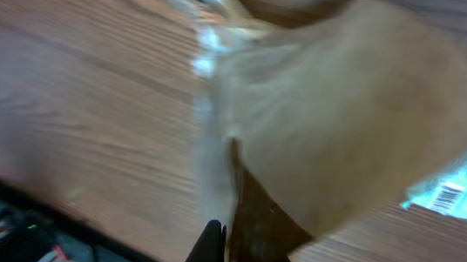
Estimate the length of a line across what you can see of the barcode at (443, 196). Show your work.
Physical size ≈ 1.6 cm
Edges: (435, 192), (456, 202)
Size in the image = √((456 - 435)² + (202 - 192)²) = 23 px
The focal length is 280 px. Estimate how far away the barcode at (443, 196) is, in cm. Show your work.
Depth = focal length · physical size / size in the image = 280 · 1.6 / 23 = 19.5 cm
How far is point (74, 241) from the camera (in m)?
0.434
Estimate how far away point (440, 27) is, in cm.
17.0
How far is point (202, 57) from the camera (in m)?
0.235
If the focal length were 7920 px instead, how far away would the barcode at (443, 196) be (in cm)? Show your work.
Depth = focal length · physical size / size in the image = 7920 · 1.6 / 23 = 551.0 cm
